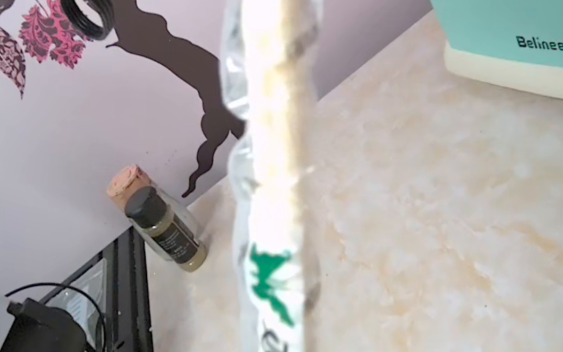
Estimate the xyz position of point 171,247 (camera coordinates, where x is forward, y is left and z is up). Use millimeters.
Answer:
(537, 128, -76)

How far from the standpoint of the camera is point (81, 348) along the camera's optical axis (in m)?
0.405

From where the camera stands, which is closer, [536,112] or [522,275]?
[522,275]

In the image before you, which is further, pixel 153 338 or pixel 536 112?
pixel 153 338

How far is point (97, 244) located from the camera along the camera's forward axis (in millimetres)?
716

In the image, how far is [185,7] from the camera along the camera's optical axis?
2.012 feet

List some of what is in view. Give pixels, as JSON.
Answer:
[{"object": "crinkled clear plastic sleeve", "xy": [276, 312]}]

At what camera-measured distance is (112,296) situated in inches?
24.13

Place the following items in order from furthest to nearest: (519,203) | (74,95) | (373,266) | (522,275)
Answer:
(74,95)
(373,266)
(519,203)
(522,275)

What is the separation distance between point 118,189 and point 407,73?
37.5 centimetres

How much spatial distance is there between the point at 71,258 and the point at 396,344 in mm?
543

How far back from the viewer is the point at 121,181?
1.806 ft

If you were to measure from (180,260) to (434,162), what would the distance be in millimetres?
301

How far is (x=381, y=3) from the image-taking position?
26.97 inches

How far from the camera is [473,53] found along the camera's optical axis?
46.9 cm

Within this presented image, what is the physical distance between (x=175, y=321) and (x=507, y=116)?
1.298 feet

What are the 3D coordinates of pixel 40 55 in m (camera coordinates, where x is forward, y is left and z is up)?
(0.585, 0.307, 0.143)

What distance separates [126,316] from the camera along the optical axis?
564mm
